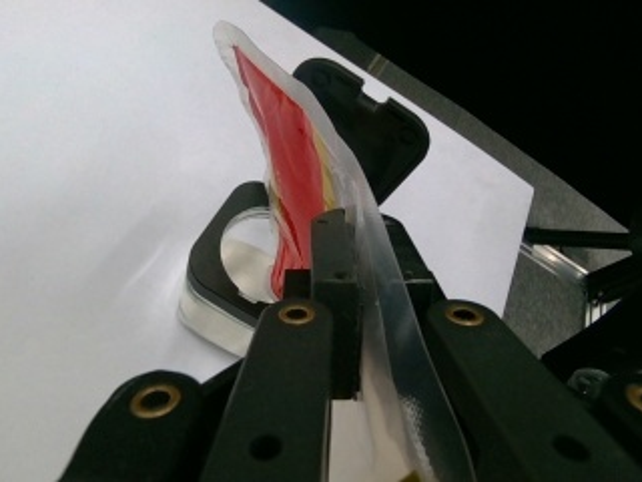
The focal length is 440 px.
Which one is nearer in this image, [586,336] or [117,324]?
[117,324]

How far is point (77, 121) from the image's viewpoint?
0.309 meters

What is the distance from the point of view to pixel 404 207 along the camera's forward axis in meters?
0.384

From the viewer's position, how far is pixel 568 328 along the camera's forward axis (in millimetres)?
1281

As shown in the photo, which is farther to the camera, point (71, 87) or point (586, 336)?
point (586, 336)

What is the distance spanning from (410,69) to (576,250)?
79.9 centimetres

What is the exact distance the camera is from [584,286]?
1.357 m

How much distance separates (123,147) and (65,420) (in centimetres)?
18.6

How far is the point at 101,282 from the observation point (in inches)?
10.56

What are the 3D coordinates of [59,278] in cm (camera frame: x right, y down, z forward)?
(-16.1, 2.3, 26.0)

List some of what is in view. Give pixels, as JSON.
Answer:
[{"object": "black-lidded clear container", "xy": [229, 272]}, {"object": "red-and-clear plastic food pouch", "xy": [293, 169]}]

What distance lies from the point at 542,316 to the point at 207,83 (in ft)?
3.979

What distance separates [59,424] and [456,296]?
0.292 metres

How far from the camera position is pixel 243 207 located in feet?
0.768

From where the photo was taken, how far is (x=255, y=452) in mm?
52

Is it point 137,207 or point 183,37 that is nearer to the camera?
point 137,207

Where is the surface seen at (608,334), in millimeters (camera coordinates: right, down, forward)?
(286, 93, 439)

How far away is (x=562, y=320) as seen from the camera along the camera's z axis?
128.6cm
